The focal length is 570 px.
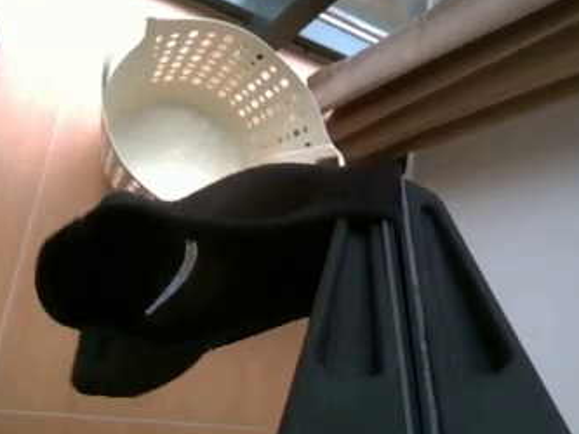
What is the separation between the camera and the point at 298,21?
47.22 inches

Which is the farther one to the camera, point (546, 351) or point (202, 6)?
point (202, 6)

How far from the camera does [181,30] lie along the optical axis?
1.019 meters

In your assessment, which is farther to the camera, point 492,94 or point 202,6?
point 202,6

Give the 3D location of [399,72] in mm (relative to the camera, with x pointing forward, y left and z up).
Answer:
(1030, -205, 269)

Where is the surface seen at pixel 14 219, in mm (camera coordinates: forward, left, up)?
(1121, 517, -5)

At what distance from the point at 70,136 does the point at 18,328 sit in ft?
1.282

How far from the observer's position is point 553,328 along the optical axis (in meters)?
0.949

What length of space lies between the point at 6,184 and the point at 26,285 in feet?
0.645

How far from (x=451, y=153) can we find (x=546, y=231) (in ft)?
1.171

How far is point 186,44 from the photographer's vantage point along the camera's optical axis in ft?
3.560

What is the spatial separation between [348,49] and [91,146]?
673mm

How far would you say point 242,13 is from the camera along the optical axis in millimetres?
1354

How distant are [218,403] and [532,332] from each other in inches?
26.65

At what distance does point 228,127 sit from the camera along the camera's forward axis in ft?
4.329

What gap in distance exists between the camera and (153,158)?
1239 mm

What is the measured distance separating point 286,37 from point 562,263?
76.2 cm

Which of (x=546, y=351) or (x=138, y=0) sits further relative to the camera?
(x=138, y=0)

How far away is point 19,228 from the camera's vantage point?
112.3 cm

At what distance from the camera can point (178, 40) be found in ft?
3.457

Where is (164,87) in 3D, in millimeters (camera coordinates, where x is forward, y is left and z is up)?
(1222, 260, 273)
